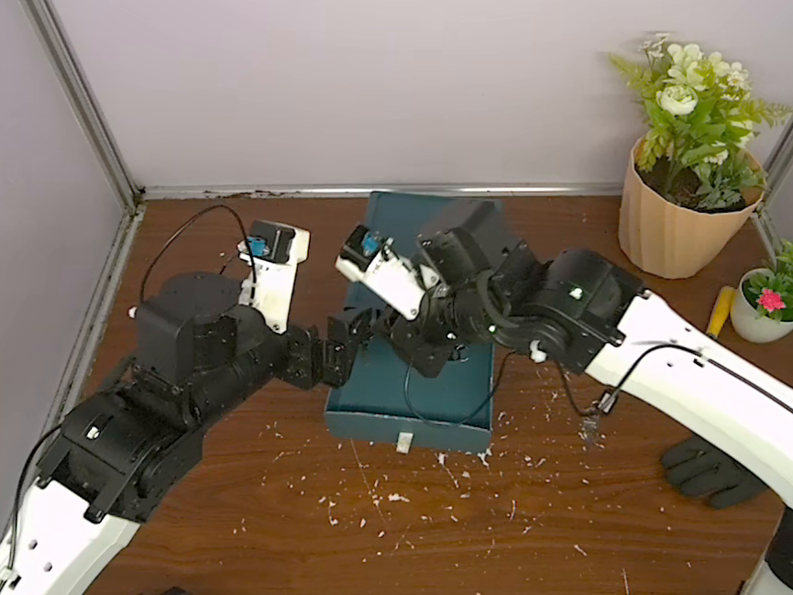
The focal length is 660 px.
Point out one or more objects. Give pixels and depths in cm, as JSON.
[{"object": "black green work glove", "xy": [694, 459], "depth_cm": 89.4}, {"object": "small white pot pink flowers", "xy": [766, 308], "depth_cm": 93.2}, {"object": "beige ribbed flower pot", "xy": [663, 238], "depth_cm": 101.6}, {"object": "green plant white flowers", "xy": [702, 110], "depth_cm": 91.4}]
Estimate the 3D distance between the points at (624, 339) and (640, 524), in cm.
51.5
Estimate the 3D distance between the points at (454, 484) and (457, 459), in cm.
3.4
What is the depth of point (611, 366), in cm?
47.3
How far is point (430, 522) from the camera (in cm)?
85.8
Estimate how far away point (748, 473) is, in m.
0.47
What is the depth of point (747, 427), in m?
0.44
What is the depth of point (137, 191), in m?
1.28
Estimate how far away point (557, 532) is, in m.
0.85
